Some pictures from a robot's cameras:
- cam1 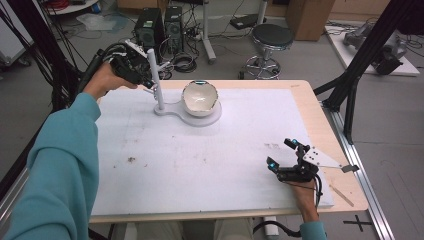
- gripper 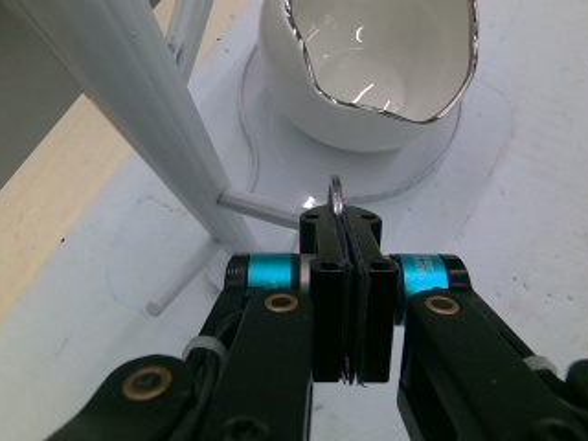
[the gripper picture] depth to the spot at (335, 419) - 25.4 cm
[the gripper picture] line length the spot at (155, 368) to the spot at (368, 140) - 19.7 cm
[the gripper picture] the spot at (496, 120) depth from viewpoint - 30.8 cm
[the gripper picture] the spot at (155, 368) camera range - 5.9 cm
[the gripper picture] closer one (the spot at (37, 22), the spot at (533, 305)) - the spot at (37, 22)
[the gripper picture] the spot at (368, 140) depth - 23.3 cm
